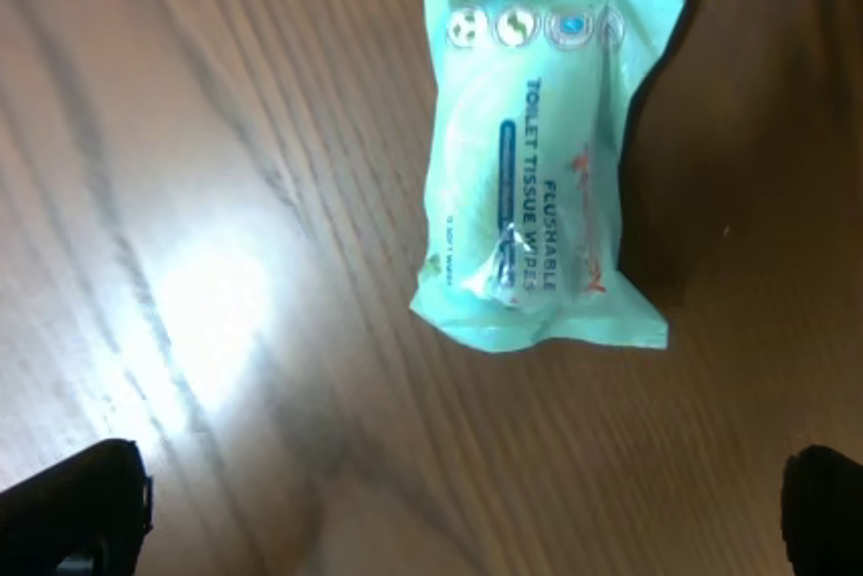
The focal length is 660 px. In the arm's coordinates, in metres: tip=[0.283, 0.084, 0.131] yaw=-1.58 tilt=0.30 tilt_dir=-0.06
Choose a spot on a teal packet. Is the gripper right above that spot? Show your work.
Teal packet: pixel (550, 27)
Going straight down, the gripper lands at: (454, 299)
Gap right in the image: about 0.027 m
Gap up in the image: about 0.081 m
Image right, in the arm's axes = (cos(yaw), sin(yaw)) = (cos(-1.58), sin(-1.58)) = (-0.009, -1.000)
Image up, in the arm's axes = (-sin(yaw), cos(yaw)) = (1.000, -0.009)
Move = gap right * image right + gap up * image up = 0.027 * (-0.009, -1.000) + 0.081 * (1.000, -0.009) = (0.081, -0.028) m
New position = tip + move = (0.283, 0.084) + (0.081, -0.028) = (0.364, 0.056) m
Distance to move = sqrt(0.081^2 + (-0.028)^2) = 0.086 m
Lined up (within 0.02 m)? 0.086 >= 0.02, so no
